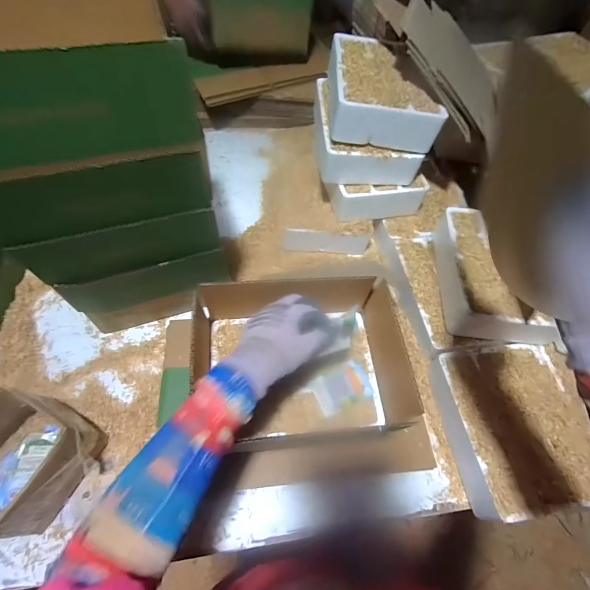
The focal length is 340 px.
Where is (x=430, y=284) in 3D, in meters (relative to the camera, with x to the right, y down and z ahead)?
(0.255, -0.020, 0.633)

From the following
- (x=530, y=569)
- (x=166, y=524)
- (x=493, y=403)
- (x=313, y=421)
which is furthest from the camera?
(x=530, y=569)

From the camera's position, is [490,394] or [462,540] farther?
[462,540]

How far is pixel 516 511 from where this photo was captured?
45.4 cm

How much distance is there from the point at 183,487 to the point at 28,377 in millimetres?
470

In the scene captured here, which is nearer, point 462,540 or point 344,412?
point 344,412

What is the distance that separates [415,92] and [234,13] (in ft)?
1.831

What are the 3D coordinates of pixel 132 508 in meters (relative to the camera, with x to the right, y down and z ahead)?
(-0.121, 0.158, 0.249)

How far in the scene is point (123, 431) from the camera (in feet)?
1.761

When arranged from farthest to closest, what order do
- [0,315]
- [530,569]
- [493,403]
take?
1. [530,569]
2. [0,315]
3. [493,403]

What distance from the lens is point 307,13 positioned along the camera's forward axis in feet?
2.981

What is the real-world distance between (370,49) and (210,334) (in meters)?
0.602

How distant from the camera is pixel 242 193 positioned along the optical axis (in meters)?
0.840

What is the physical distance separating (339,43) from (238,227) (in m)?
0.410

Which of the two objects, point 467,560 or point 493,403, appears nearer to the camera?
point 493,403

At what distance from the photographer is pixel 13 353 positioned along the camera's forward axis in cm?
57.8

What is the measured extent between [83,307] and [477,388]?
0.646 metres

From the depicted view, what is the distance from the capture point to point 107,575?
224mm

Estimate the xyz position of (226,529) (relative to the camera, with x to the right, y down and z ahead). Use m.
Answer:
(-0.098, 0.335, 0.480)

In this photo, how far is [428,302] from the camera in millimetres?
614

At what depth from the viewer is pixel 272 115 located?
93.5 centimetres

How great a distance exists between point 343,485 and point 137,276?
1.535ft

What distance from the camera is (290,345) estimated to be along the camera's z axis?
1.126 ft
